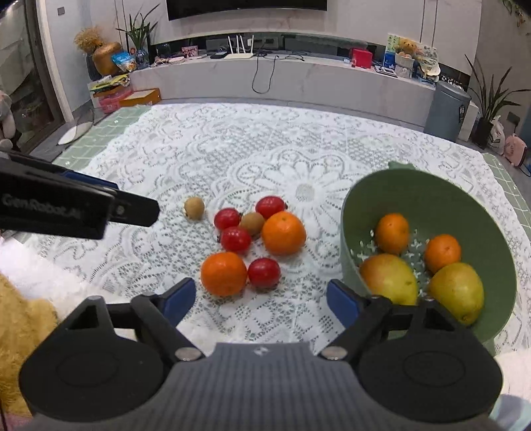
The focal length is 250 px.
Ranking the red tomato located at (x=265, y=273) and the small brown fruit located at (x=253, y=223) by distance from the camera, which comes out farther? That would be the small brown fruit.
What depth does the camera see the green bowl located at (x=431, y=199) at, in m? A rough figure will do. I'd estimate 0.24 m.
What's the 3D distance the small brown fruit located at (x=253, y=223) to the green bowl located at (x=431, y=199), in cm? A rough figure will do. They're about 21 cm apart.
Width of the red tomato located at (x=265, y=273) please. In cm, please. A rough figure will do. About 3 cm across.
